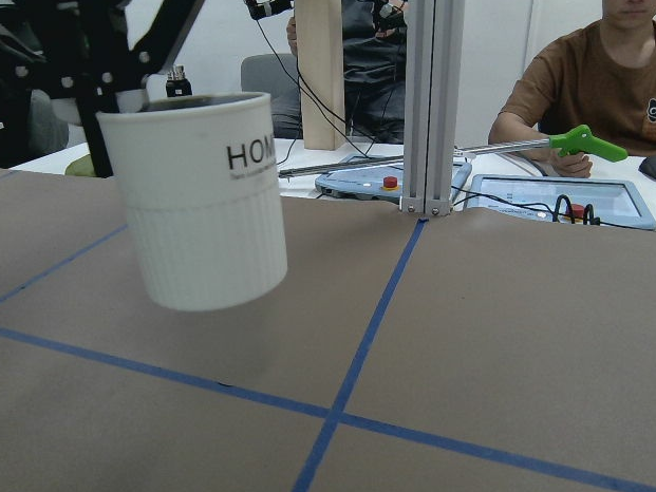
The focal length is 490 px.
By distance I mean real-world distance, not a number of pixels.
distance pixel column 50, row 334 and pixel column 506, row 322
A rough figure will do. ~17 inches.
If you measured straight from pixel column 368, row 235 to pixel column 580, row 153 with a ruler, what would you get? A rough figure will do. ~25 inches.
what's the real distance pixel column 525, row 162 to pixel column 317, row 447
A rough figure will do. ~40 inches.
